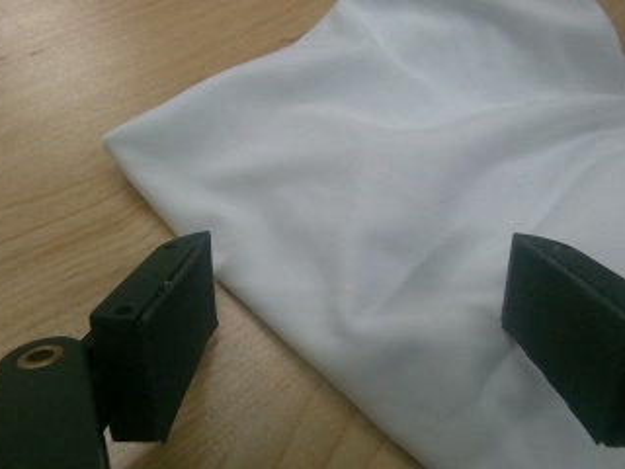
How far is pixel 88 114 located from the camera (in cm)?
13.3

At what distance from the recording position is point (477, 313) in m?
0.093

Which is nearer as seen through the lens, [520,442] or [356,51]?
[520,442]

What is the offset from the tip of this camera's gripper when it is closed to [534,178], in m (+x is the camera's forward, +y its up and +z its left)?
(0.005, 0.023, -0.050)

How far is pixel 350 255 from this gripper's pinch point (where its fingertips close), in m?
0.019

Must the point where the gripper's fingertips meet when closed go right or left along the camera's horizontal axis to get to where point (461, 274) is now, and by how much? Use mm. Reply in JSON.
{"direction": "right", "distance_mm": 23}

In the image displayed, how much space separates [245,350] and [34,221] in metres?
0.066

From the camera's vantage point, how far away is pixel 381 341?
0.286 feet

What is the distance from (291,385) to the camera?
0.336 feet

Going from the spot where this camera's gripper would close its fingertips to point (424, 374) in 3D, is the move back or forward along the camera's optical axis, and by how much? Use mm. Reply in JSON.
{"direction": "back", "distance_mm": 27}

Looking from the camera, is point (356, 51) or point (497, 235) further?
point (356, 51)

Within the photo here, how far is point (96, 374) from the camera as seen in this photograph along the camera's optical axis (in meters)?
0.064

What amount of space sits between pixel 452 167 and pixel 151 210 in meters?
0.079

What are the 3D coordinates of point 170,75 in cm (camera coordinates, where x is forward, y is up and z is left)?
(14.6, 5.5, 4.9)

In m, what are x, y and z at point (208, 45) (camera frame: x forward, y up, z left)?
(0.156, 0.069, 0.038)

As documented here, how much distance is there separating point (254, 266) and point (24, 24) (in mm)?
129

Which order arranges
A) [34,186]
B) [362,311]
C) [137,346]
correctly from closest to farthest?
[137,346], [362,311], [34,186]

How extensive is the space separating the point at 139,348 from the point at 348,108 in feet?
0.284

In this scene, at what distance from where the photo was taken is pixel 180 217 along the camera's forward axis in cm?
10.4

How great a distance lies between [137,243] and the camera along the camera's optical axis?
0.115 m

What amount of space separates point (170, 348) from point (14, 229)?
71 mm

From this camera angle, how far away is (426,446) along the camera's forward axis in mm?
83

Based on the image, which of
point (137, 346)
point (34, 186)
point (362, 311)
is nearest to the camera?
point (137, 346)

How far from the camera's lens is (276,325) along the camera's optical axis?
9.8 centimetres

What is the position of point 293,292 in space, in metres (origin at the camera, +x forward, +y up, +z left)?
(0.095, -0.013, 0.004)

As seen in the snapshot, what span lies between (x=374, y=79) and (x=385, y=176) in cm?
4.0
